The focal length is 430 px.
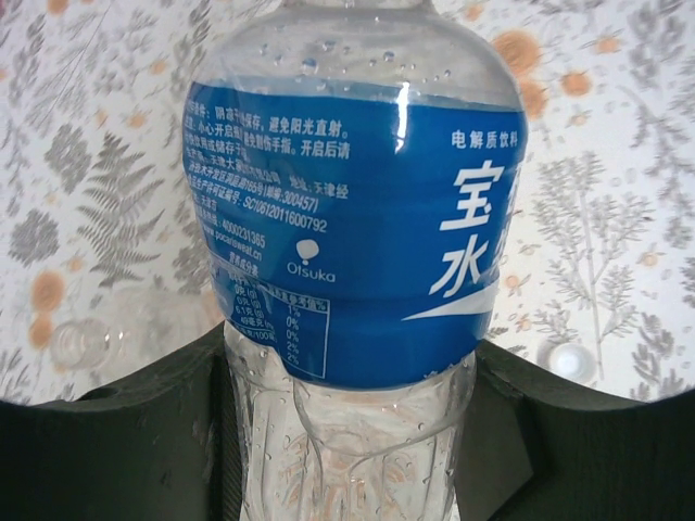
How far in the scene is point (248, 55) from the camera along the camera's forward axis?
0.201 ft

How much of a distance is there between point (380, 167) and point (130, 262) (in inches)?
16.08

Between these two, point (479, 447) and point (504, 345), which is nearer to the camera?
point (479, 447)

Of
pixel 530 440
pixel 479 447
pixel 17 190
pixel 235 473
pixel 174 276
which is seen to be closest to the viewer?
pixel 530 440

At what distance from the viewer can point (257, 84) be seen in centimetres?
5.7

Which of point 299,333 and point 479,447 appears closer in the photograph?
point 299,333

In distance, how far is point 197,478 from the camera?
0.086m

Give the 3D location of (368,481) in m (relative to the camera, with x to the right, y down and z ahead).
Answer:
(0.005, 0.044, 0.085)

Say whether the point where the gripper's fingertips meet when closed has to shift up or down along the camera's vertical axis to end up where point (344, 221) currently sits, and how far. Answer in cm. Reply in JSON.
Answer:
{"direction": "up", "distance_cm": 2.4}

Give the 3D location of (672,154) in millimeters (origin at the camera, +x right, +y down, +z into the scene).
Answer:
(244, -79, 312)

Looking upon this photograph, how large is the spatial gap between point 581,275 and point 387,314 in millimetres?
307

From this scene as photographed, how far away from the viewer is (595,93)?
329mm

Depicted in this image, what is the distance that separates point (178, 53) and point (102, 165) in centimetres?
13.6

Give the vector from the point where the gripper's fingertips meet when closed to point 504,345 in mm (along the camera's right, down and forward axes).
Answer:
(122, 46, 174)

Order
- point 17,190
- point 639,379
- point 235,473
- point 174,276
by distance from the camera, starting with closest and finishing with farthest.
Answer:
point 235,473 → point 639,379 → point 174,276 → point 17,190

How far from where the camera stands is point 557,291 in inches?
12.55

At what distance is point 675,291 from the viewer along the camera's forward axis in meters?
0.302

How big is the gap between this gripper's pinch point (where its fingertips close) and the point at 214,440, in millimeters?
65

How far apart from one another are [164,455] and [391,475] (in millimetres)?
43

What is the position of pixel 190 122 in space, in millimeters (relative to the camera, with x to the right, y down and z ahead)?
(-24, -22, 67)

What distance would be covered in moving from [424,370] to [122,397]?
0.167 ft

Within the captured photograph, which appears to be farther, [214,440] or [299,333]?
[214,440]

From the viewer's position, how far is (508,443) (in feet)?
0.237

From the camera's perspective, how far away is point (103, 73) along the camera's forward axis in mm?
438

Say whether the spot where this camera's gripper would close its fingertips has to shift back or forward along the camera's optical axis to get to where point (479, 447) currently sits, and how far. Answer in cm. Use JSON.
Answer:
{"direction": "back", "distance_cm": 5.9}

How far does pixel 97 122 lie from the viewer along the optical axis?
0.433 metres

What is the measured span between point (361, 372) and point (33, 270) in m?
0.483
